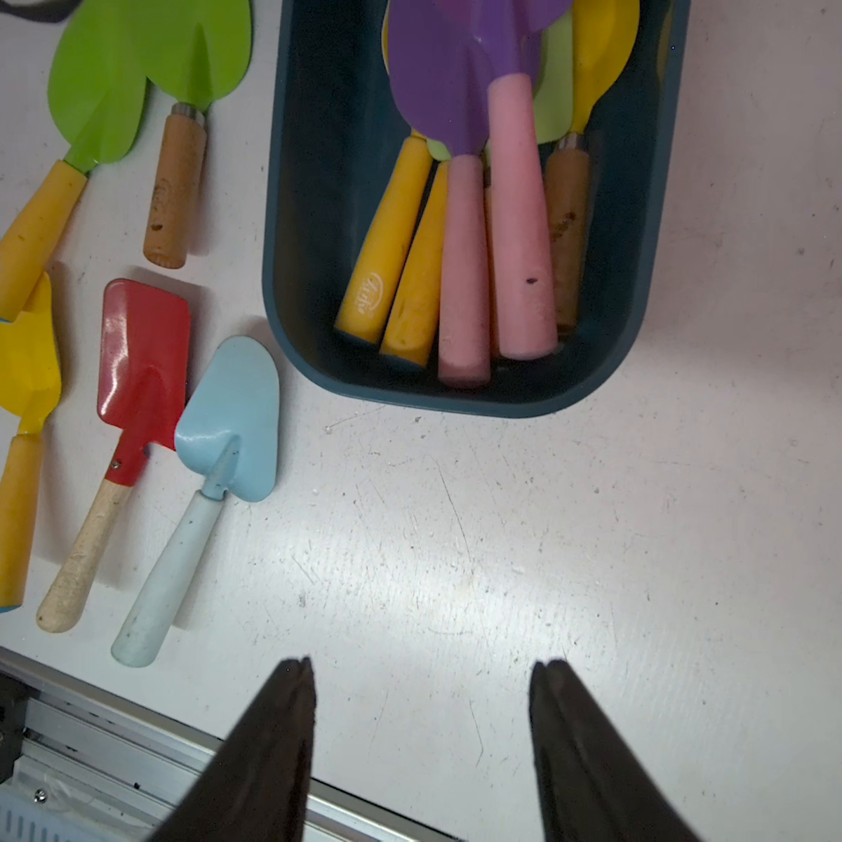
<question>With the gripper at the image centre, which of its sides is more likely to bump the yellow blade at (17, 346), left or right?</question>
<answer>Left.</answer>
<question>Which of left or right would make the claim 'the pale blue shovel isn't on the gripper's ___' a lie, judging by the camera view?</question>
<answer>Left.</answer>
<question>Tapping the pink handle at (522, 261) on its right side as the camera sees it: will that move the pink handle away from the yellow blade?</question>
<answer>No.</answer>
<question>In the camera view, is neither 'the gripper is right of the pale blue shovel' nor 'the pale blue shovel is left of the gripper' false?</question>
<answer>Yes.</answer>
